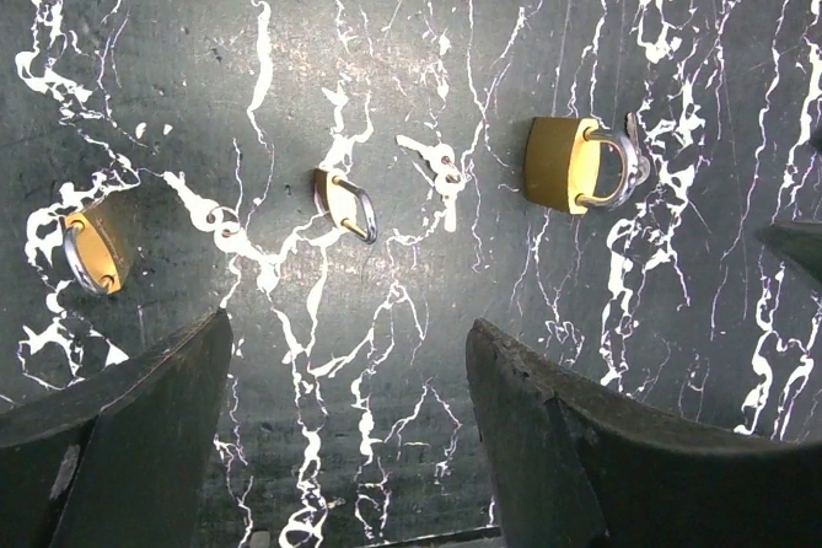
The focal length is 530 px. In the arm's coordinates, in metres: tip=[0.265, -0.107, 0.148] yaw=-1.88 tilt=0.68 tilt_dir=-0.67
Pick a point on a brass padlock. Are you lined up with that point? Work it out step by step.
Brass padlock: pixel (563, 149)
Spot straight below the gripper: (278, 230)
Offset right in the image ≈ 0.140 m
Offset up in the image ≈ 0.041 m
Image right, in the arm's axes = (cos(yaw), sin(yaw)) = (cos(-1.88), sin(-1.88)) = (-0.304, -0.953)
Image up, in the arm's axes = (-sin(yaw), cos(yaw)) = (0.953, -0.304)
Move = offset right · image right + offset up · image up = 0.140 · (-0.304, -0.953) + 0.041 · (0.953, -0.304) = (-0.003, -0.146) m
New position = tip + move = (0.265, -0.107) + (-0.003, -0.146) = (0.262, -0.253) m
Length of the move = √((-0.003)² + (-0.146)²) = 0.146 m
Lined up (within 0.02 m)? 0.146 ≥ 0.02, so no
